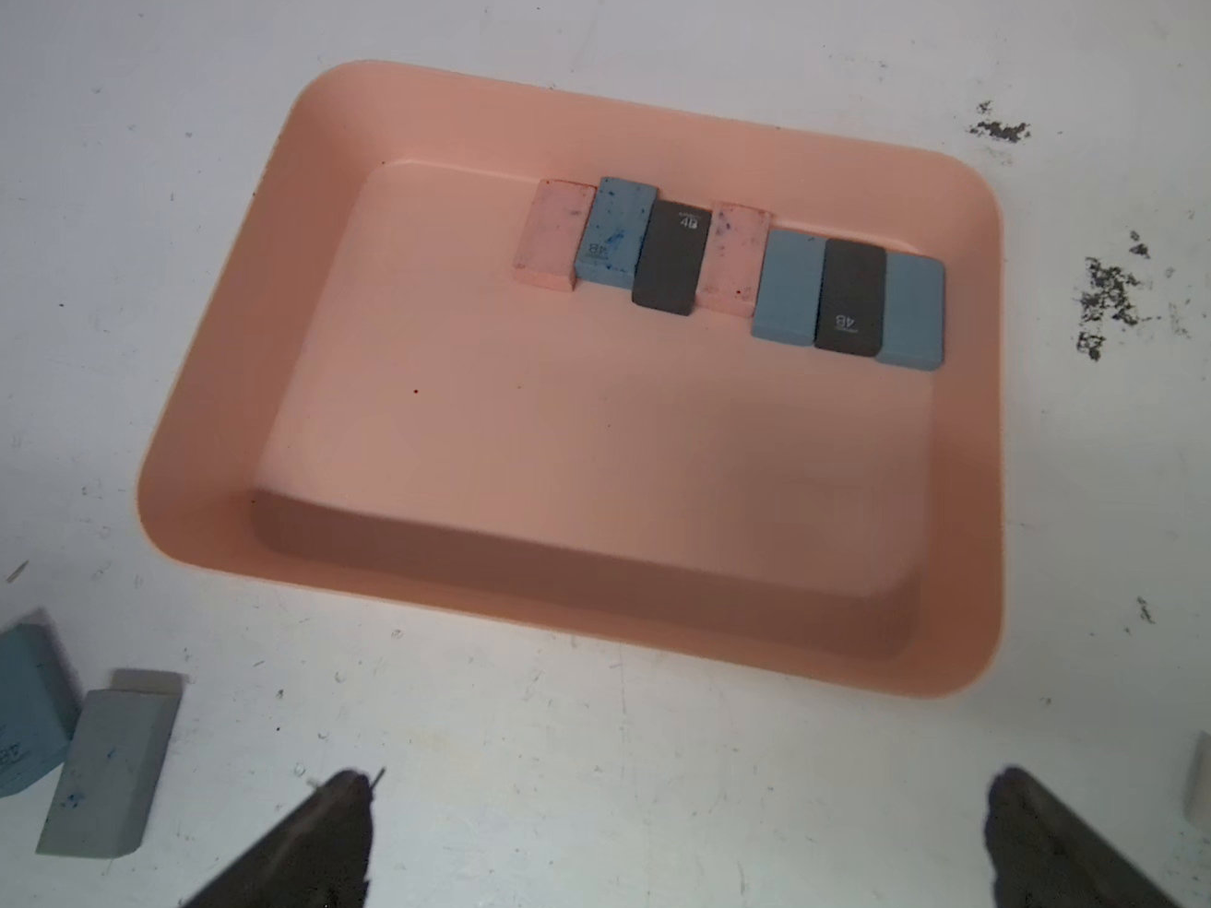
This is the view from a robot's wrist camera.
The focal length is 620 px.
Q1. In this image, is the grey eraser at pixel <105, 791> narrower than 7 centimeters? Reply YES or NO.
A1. YES.

